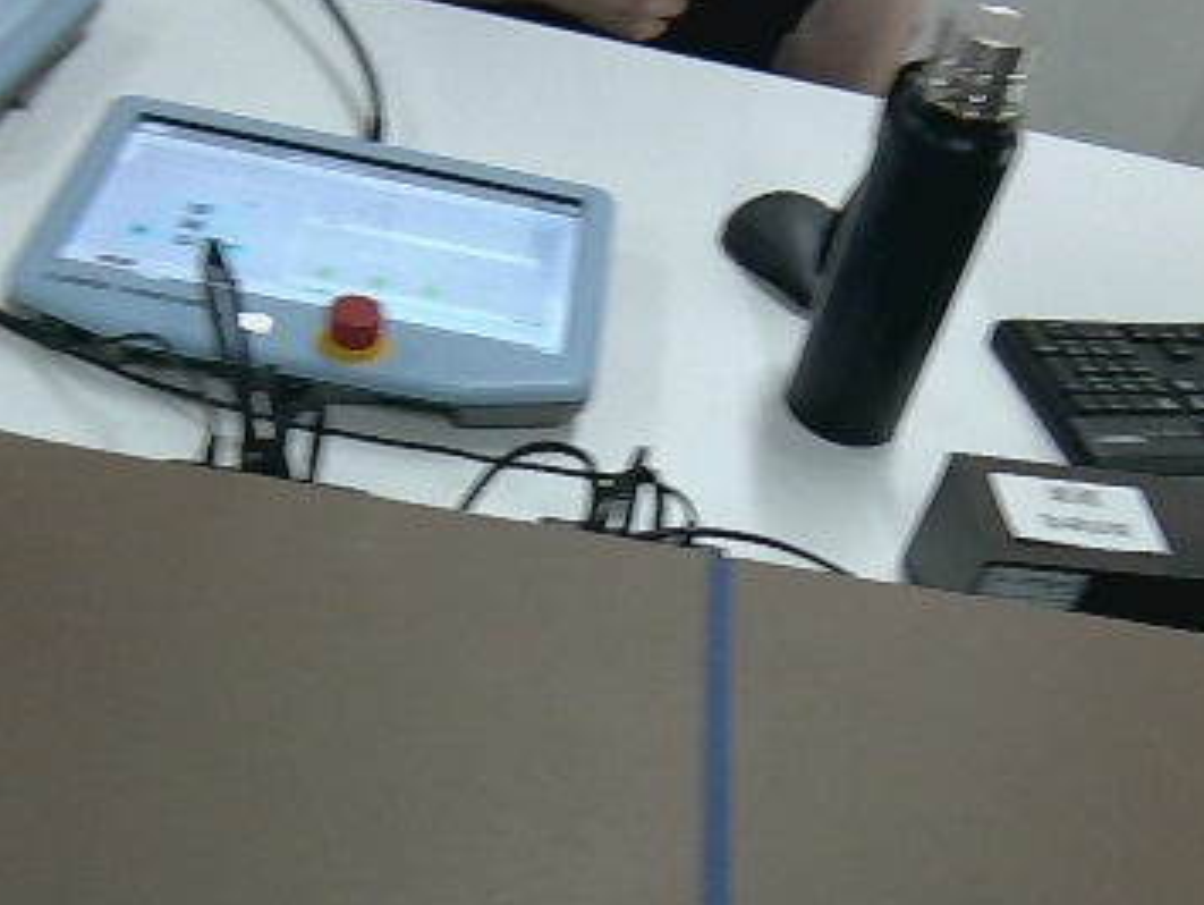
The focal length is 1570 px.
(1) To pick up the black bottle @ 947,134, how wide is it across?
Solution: around 63 millimeters
